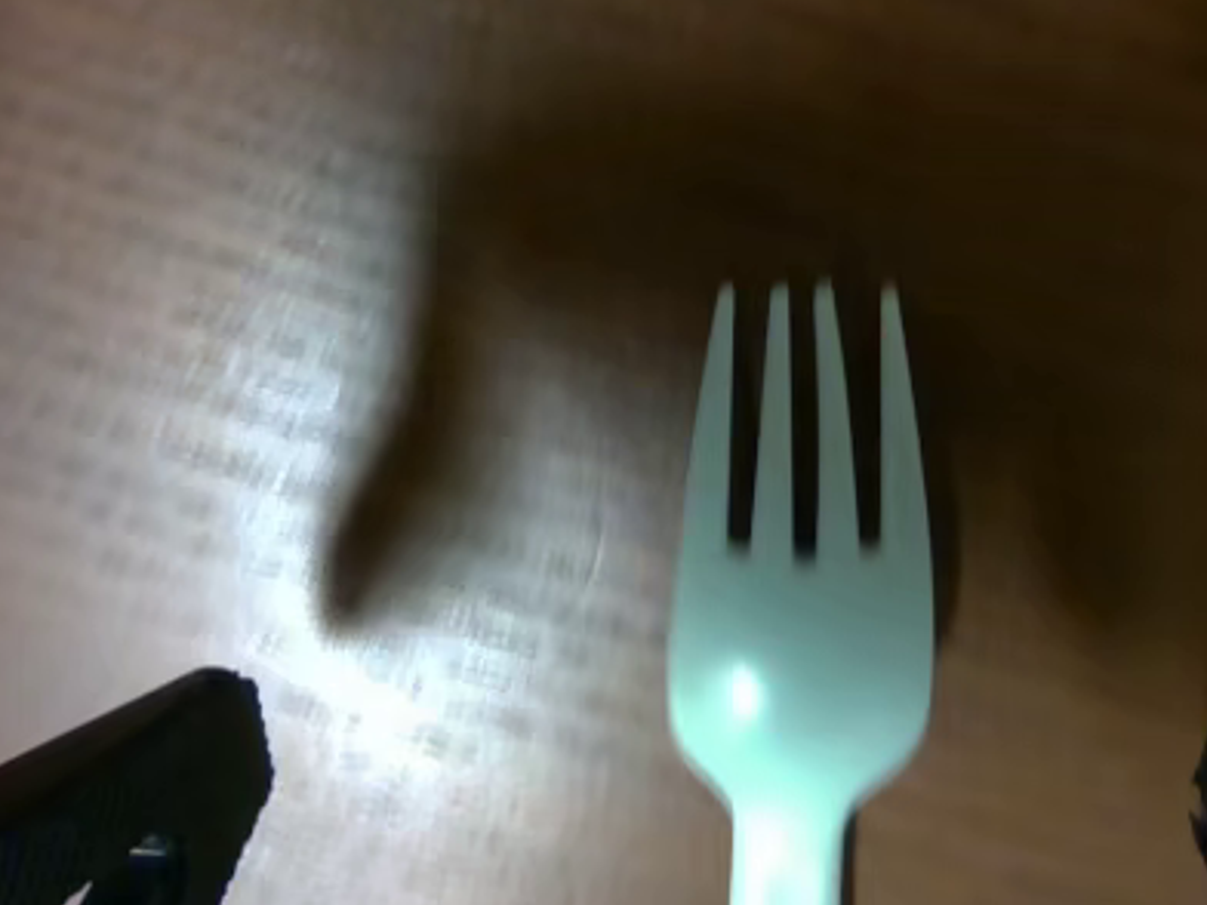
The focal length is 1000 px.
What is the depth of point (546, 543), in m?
0.104
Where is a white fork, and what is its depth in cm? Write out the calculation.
Pixel: (799, 629)
Edge pixels: (672, 618), (931, 618)
Apparent size = 931 − 672 = 259 px
Physical size ≈ 2.6 cm
Distance = focal length × physical size / apparent size = 1000 × 2.6 / 259 = 10.0 cm
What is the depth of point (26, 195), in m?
0.094
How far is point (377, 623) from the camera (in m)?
0.108
